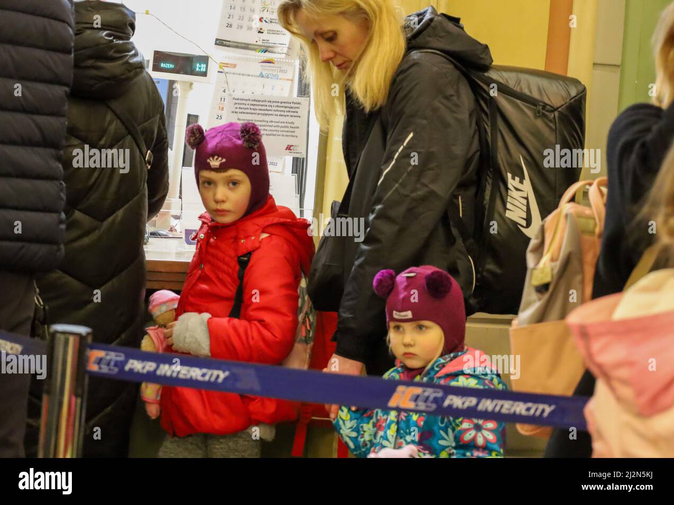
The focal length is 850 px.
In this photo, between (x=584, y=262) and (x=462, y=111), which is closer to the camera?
(x=584, y=262)

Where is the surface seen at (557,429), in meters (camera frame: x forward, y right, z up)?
(2.02, 0.53, -0.42)

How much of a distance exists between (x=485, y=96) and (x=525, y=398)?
1.26 meters

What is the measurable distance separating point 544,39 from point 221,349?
234cm

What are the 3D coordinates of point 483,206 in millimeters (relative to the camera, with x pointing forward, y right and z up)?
(2725, 472, 149)

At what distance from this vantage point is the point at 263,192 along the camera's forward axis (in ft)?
10.6

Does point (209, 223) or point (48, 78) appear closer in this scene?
point (48, 78)

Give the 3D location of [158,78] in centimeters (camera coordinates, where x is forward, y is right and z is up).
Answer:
(415, -88, 85)

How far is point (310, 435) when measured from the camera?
3765 millimetres

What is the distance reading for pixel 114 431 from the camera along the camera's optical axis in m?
3.22

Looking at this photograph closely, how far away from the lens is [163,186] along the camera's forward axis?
11.5 ft

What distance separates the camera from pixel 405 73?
2.66 meters

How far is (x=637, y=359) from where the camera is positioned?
1.40 metres

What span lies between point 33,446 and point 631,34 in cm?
340

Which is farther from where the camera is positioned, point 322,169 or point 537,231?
point 322,169

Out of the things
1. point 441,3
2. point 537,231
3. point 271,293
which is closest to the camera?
point 537,231

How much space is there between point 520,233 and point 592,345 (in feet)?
4.37

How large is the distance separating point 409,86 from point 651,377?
146 centimetres

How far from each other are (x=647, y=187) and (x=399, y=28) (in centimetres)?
127

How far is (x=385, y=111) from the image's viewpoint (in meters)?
2.72

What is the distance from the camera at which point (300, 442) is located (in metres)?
3.32

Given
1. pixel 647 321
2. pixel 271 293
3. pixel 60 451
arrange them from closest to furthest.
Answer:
pixel 647 321 < pixel 60 451 < pixel 271 293

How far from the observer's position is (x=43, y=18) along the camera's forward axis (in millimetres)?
2467
